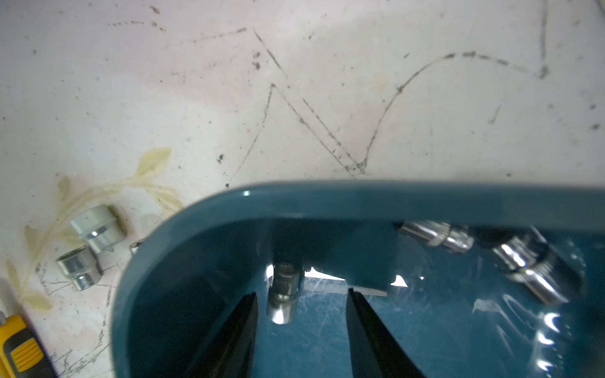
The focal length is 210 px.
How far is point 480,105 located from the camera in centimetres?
8.5

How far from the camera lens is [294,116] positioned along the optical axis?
0.100m

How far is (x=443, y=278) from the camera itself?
0.317 ft

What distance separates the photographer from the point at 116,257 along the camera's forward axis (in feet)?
0.467

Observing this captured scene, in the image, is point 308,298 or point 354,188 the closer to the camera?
point 354,188

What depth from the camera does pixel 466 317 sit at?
3.86 inches

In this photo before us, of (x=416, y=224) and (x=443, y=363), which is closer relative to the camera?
(x=416, y=224)

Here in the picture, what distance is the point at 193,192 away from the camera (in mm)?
120

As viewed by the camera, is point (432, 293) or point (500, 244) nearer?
point (500, 244)

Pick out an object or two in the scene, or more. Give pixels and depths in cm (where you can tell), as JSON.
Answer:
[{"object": "socket", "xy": [283, 294], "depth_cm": 11.2}, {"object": "storage box", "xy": [360, 199]}]

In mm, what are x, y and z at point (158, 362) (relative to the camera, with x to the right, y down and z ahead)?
(-42, 49, 63)

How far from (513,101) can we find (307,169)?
0.280ft

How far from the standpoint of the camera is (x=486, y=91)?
3.28 inches

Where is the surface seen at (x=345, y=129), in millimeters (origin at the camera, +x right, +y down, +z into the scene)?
(21, -24, 97)

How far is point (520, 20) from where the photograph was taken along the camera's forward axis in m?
0.077

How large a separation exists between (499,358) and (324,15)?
0.164 m

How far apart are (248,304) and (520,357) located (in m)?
0.124

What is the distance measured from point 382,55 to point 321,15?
0.030 metres
